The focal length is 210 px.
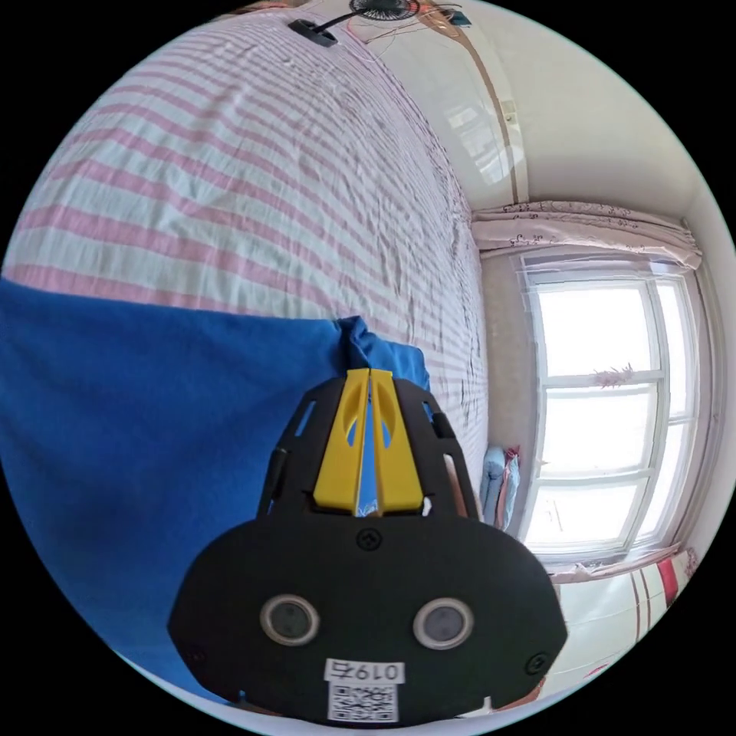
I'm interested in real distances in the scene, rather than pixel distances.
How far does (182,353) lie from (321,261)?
179 mm

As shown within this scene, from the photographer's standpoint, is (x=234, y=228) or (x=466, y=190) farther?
(x=466, y=190)

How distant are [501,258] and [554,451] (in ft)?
6.677

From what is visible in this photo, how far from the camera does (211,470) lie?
12.0cm

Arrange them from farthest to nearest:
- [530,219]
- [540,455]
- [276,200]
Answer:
[540,455], [530,219], [276,200]

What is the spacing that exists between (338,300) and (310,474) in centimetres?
22.1

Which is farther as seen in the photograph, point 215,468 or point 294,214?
point 294,214

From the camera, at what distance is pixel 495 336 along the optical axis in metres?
1.832

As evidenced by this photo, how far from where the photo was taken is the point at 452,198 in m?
0.984

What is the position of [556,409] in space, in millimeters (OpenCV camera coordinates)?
(1892, 352, 1653)

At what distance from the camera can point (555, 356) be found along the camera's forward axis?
1.683 metres

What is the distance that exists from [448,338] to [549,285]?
2132 millimetres

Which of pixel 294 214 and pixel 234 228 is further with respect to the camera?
pixel 294 214

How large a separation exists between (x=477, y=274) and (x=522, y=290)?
2.010ft

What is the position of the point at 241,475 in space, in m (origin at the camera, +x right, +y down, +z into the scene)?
(-0.098, 0.077, 0.137)

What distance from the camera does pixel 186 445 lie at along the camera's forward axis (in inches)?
4.22

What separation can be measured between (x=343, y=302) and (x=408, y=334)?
194 mm

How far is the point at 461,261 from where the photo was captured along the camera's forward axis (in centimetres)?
96.6

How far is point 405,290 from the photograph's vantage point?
416mm

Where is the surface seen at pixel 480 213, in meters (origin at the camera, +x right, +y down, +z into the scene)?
(1.061, -1.527, 1.540)

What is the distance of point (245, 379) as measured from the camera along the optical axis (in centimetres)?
14.7

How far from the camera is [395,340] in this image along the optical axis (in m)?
0.370

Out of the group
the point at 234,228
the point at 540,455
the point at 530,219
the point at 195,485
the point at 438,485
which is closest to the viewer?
the point at 438,485
